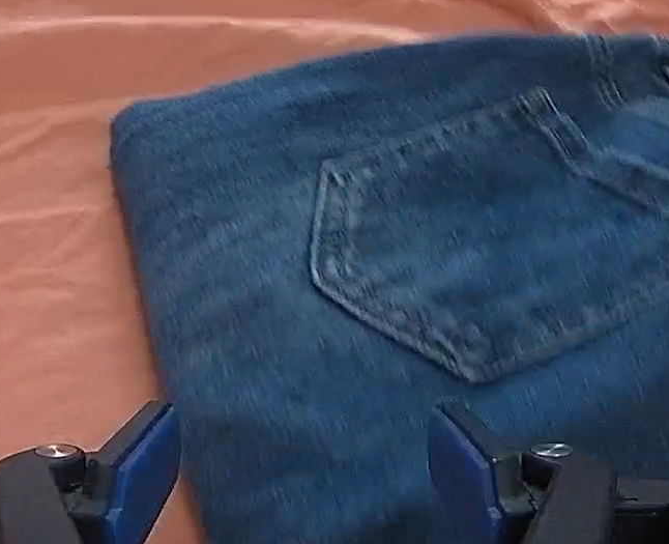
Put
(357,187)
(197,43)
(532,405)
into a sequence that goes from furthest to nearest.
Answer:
(197,43) > (357,187) > (532,405)

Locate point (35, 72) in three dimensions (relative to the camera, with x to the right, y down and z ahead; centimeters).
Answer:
(-15.8, -10.5, 38.1)

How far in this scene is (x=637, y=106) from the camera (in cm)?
33.5

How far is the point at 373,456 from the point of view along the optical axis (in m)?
0.233

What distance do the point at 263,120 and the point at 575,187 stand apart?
132 mm

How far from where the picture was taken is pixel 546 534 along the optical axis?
0.272 feet

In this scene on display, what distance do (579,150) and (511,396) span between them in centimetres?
12.5

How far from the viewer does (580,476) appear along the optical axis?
98mm

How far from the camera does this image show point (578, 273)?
27.6cm

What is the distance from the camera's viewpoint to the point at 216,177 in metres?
0.308

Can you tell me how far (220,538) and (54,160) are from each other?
0.681ft

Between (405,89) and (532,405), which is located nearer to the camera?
(532,405)

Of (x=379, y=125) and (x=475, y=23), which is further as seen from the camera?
(x=475, y=23)

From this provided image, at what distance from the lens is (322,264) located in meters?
0.282

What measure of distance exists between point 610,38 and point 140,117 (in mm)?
228

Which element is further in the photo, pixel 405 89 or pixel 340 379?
pixel 405 89

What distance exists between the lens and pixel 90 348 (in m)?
0.278

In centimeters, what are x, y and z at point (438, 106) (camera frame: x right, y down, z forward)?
(4.5, -7.1, 32.7)

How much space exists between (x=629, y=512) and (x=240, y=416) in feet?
0.542

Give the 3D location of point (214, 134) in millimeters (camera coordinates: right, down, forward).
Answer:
(-50, -57, 319)

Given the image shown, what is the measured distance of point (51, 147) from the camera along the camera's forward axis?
35.1cm

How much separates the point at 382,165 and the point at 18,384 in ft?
0.538

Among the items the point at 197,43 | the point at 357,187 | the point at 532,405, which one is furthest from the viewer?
the point at 197,43
